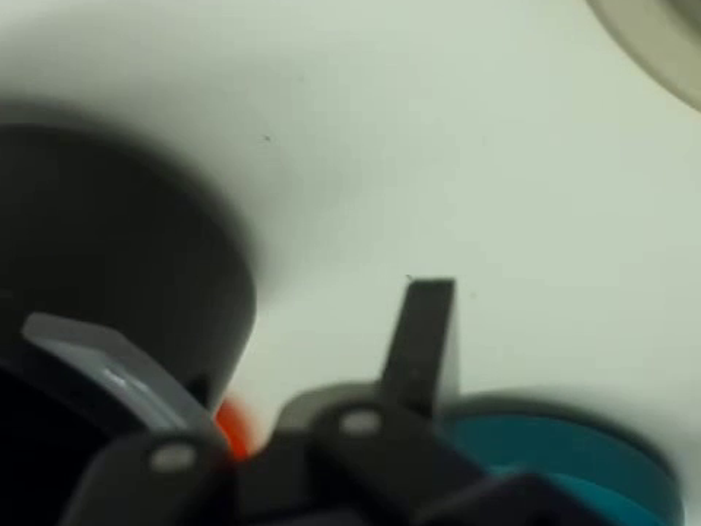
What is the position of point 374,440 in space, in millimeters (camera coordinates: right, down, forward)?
(3, 19, 116)

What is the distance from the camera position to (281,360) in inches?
15.82

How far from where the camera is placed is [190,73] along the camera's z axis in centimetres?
30.4

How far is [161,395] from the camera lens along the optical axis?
27.7cm

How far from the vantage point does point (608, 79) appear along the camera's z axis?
0.27 metres

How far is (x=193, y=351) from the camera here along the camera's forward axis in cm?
31.2

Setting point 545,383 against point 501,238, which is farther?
point 545,383

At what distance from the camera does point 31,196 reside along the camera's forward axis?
308 mm

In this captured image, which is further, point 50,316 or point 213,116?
point 213,116

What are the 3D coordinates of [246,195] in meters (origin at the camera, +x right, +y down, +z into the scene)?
(-0.031, -0.021, 0.337)

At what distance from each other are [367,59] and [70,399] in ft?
0.37

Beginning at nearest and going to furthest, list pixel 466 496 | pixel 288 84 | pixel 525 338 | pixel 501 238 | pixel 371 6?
pixel 466 496 < pixel 371 6 < pixel 288 84 < pixel 501 238 < pixel 525 338

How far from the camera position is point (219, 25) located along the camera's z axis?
289mm

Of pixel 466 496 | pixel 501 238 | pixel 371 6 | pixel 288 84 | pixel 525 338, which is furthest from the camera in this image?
pixel 525 338

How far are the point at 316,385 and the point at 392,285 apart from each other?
0.07 metres

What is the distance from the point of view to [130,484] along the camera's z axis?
11.1 centimetres

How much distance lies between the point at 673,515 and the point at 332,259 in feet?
0.53

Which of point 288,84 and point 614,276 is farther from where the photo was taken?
point 614,276

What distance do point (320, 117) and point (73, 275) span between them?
77 mm

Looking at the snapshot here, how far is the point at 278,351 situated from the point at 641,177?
16.0 cm

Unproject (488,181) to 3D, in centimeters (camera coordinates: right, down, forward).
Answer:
(4.0, -2.4, 30.9)

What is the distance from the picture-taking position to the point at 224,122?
315mm

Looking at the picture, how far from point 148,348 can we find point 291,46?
88 millimetres
